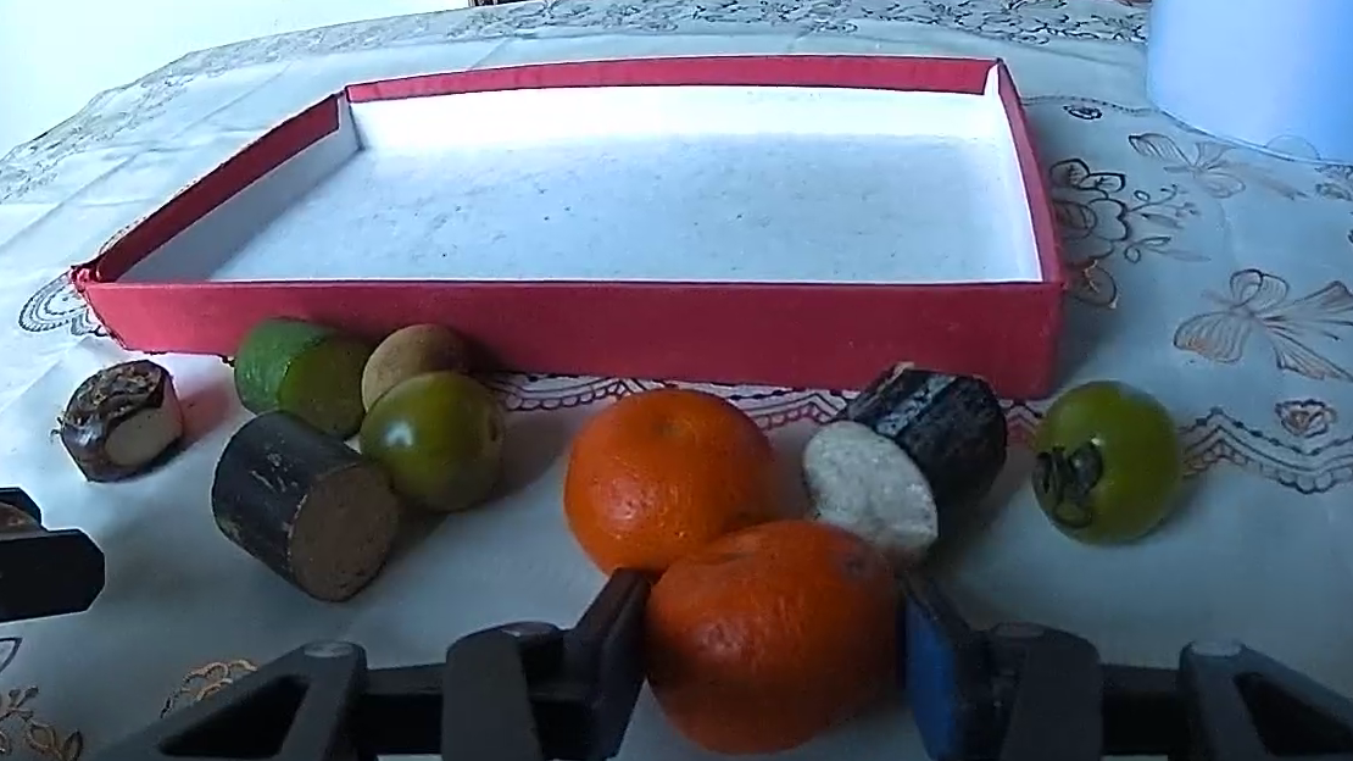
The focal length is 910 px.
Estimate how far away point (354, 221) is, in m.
0.345
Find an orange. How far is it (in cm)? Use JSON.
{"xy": [773, 633], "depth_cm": 11.7}
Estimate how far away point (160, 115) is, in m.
0.565
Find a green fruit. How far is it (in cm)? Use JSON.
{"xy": [1104, 440], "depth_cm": 16.9}
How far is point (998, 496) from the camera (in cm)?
19.5
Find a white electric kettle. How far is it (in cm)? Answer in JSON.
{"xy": [1301, 11], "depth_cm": 33.4}
